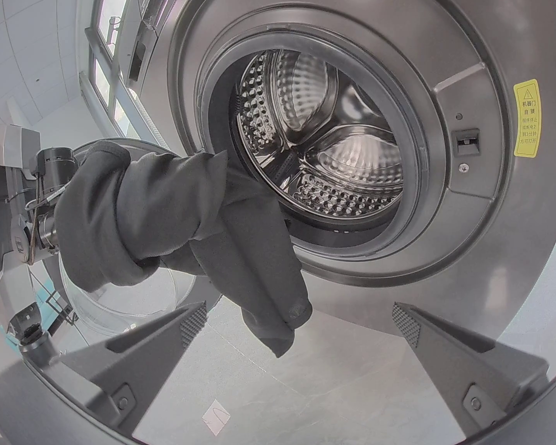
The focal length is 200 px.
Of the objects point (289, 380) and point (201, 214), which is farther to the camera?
point (289, 380)

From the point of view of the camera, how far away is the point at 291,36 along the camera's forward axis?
12.2 cm

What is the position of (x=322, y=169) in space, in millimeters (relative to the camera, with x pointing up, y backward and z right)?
(161, -589, 136)

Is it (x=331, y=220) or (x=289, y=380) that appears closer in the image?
(x=331, y=220)

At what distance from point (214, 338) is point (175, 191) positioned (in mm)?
744

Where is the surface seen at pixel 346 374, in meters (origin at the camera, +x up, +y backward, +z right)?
(-0.370, -0.404, 0.155)

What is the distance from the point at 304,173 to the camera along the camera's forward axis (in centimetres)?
60.6

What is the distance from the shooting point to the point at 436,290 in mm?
221

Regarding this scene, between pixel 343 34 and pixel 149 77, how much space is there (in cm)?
33.1

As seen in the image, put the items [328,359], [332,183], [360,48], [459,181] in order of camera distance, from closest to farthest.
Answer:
[360,48]
[459,181]
[328,359]
[332,183]

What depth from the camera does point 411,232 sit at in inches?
7.60

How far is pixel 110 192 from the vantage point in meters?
0.13

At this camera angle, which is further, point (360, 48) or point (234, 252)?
point (234, 252)

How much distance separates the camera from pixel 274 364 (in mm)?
518

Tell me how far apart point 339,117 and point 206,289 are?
0.51 meters

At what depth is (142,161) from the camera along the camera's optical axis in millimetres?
143

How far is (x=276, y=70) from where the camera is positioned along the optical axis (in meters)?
0.43

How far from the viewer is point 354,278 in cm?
32.9

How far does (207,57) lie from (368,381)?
0.65 meters

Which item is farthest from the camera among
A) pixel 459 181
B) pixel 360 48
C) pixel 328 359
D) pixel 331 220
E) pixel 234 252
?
pixel 328 359

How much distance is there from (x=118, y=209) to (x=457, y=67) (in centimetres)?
25.6

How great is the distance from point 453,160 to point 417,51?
0.286ft

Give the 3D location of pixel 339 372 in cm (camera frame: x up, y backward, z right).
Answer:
(-37.0, -41.7, 14.2)
